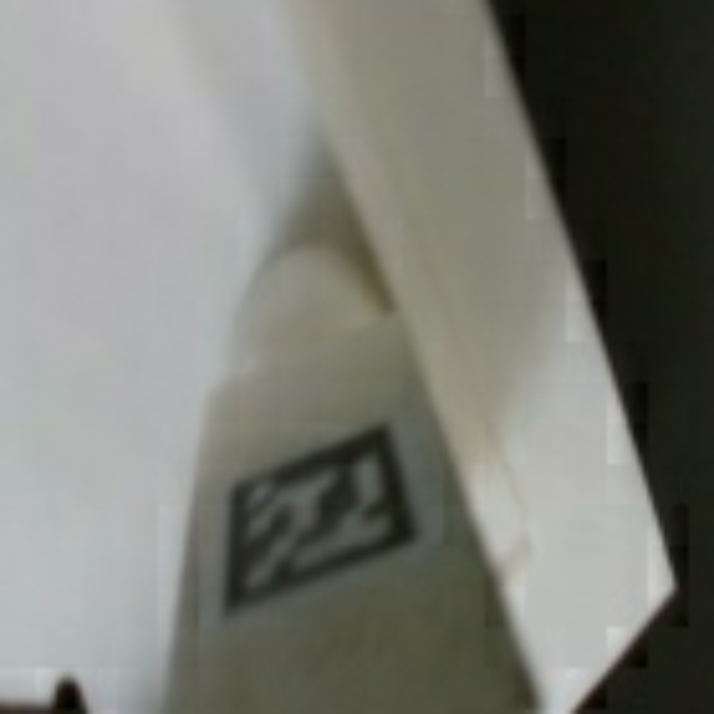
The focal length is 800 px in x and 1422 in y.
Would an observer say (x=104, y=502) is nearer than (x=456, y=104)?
No

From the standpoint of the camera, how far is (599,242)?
16.4 centimetres

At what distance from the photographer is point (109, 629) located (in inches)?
6.13

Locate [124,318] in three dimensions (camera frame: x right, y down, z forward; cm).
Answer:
(-4.2, -0.4, 14.8)

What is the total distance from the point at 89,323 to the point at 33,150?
0.064 ft

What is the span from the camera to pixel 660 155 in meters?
0.164

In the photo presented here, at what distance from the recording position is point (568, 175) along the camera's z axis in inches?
6.34

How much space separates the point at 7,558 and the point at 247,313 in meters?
0.051

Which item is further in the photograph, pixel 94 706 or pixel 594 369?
pixel 94 706

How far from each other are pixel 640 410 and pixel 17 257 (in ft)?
0.408

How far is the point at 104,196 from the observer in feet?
0.472

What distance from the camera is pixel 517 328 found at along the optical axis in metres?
0.132

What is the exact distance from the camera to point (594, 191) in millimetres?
162

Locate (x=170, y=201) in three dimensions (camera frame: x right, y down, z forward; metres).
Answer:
(-0.034, -0.016, 0.146)

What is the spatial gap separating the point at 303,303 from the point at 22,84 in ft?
0.171

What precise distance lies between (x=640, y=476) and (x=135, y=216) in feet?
0.307

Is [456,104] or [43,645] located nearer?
[456,104]

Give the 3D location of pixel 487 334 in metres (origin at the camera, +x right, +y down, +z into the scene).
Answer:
(0.021, -0.002, 0.131)

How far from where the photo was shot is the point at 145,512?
0.504ft

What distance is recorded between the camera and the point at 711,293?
0.559 feet
